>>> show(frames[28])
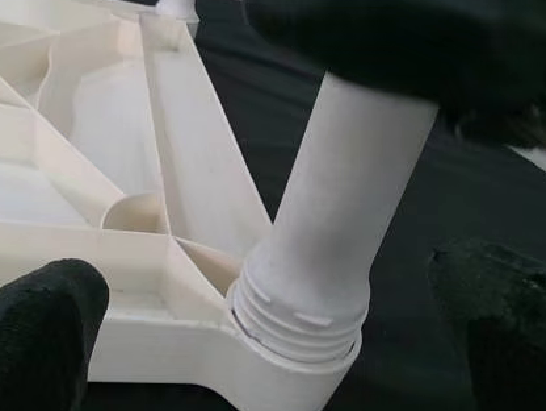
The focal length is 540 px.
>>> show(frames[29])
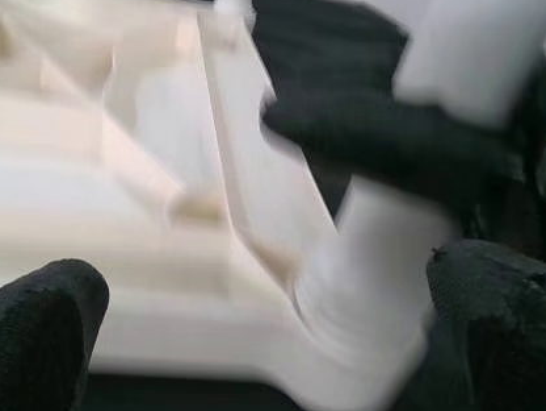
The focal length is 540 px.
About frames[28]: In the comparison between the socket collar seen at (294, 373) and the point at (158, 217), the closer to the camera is the socket collar seen at (294, 373).
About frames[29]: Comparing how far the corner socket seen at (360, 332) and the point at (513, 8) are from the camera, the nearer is the point at (513, 8).
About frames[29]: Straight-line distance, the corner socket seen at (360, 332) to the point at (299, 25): 61.9 cm.
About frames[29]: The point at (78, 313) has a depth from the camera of 8.5 cm.
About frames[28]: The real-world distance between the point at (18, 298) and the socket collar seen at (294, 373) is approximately 14.5 cm.
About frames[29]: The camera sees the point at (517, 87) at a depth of 15.3 cm.
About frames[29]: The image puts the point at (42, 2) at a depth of 52.8 cm.
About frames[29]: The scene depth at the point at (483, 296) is 8.5 cm.
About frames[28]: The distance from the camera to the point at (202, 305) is 22.2 cm.
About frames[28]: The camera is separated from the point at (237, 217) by 27.6 cm.
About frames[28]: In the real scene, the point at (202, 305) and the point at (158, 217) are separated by 5.6 cm, point to point.
